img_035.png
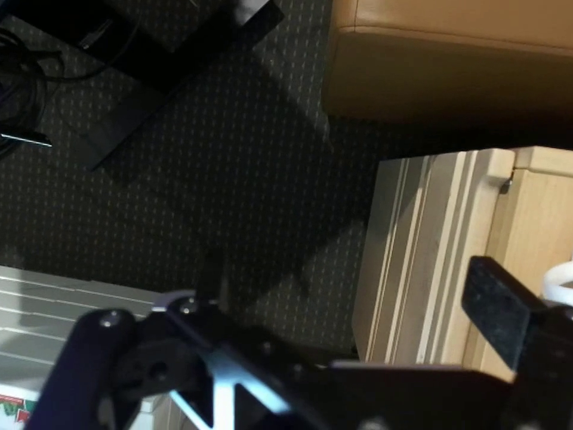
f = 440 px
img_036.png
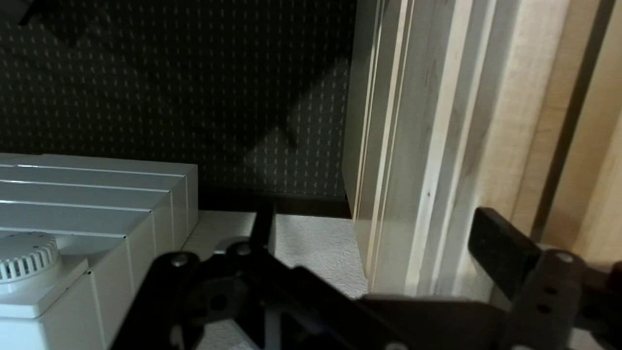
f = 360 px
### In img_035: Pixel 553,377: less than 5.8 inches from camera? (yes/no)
Yes.

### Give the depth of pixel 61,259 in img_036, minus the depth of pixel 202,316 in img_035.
9.5 inches.

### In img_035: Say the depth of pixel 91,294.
36.0 inches.

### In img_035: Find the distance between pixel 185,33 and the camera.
41.9 inches.

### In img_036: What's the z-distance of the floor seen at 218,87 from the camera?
32.4 inches.

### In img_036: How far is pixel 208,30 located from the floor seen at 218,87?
4.8 inches.

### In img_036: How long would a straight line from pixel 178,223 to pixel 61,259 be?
11.2 inches.

